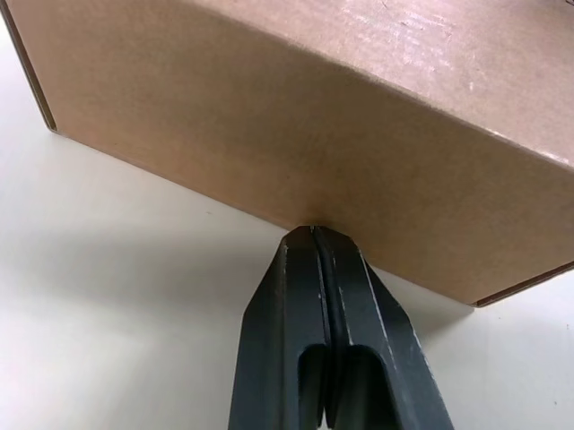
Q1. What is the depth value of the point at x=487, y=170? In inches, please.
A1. 2.6 inches

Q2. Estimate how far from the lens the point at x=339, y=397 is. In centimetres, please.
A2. 6.1 centimetres

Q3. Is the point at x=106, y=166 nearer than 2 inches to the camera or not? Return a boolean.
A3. false

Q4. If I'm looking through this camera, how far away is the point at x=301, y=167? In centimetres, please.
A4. 7.8 centimetres

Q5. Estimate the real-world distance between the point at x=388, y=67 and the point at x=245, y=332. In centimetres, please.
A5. 5.3 centimetres

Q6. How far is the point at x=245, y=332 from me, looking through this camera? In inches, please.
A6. 2.4 inches

